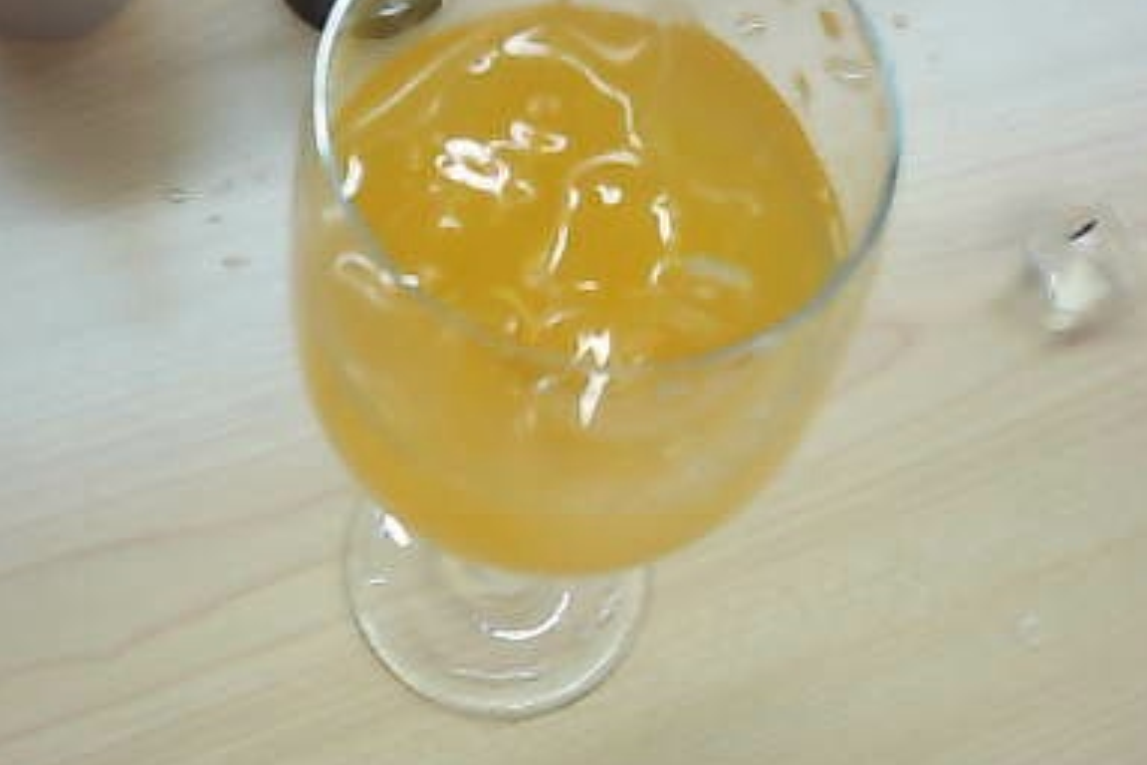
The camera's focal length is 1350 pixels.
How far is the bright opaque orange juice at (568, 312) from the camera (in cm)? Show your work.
Real size ~ 7.5 cm
Edge pixels: (560, 570), (578, 8)
Apparent size = sqrt((578 - 560)**2 + (570 - 8)**2) = 562 px
Distance from the camera = focal length * real size / apparent size = 1350 * 7.5 / 562 = 18.0 cm
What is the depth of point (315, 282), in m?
0.167
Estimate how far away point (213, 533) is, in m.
0.332
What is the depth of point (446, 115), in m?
0.177
